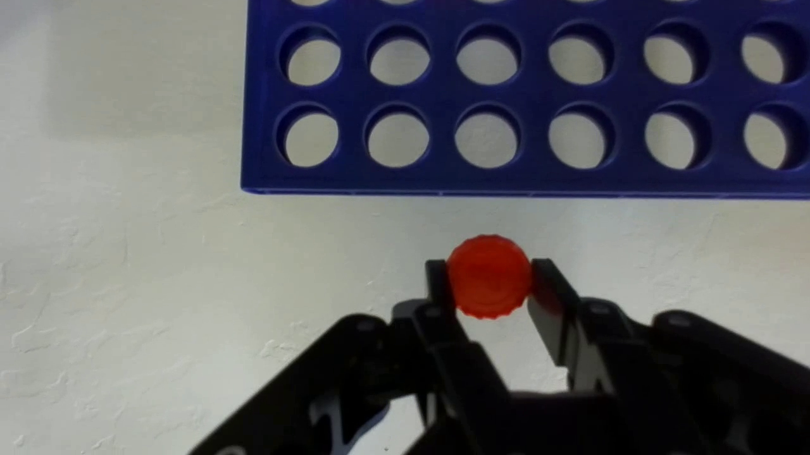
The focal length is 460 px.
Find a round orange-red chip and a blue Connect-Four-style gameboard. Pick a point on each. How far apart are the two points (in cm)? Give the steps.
Round orange-red chip: pixel (488, 261), depth ≈ 15.6 cm
Blue Connect-Four-style gameboard: pixel (724, 93), depth ≈ 17.1 cm
Difference in the image plane ≈ 10.8 cm
Depth difference = 17.1 − 15.6 = 1.5 cm
Distance = √(difference in the image plane² + depth difference²) = √(10.8² + 1.5²) = 10.9 cm
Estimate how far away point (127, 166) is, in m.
0.306
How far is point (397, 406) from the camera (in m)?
0.316
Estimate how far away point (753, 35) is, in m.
0.178
